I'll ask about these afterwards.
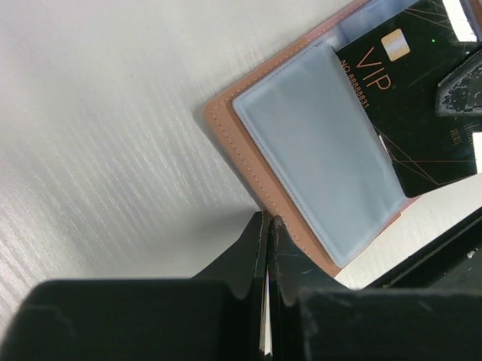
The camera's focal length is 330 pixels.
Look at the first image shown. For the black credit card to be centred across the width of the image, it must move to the left.
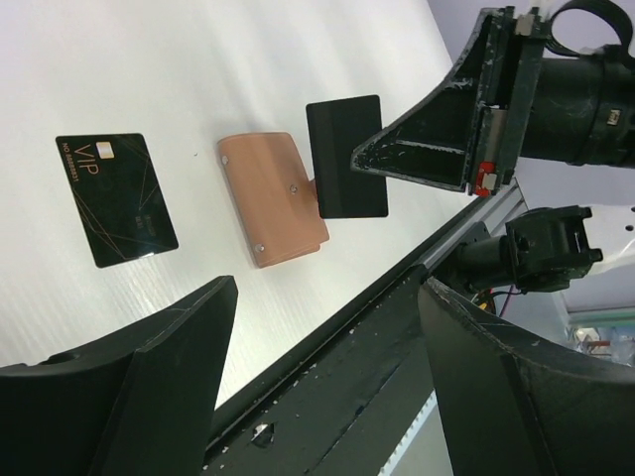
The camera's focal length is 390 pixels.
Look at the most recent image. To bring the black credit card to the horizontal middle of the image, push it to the right.
